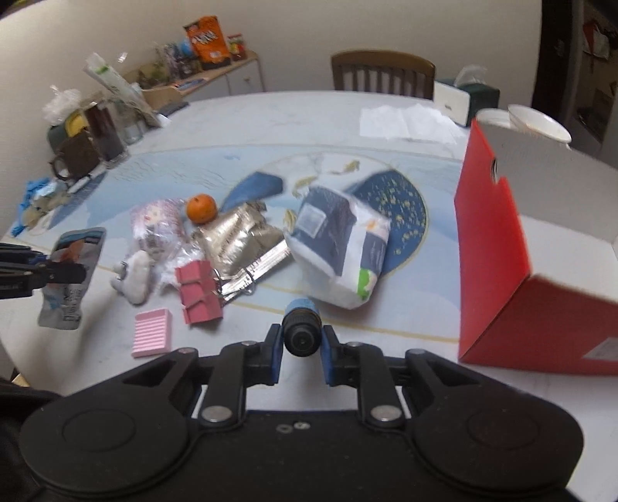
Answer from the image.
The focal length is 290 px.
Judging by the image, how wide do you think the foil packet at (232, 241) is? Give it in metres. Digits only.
0.07

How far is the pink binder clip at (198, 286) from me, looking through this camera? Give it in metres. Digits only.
0.23

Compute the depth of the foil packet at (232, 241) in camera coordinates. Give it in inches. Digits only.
11

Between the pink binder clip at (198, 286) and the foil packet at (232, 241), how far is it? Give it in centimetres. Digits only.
6

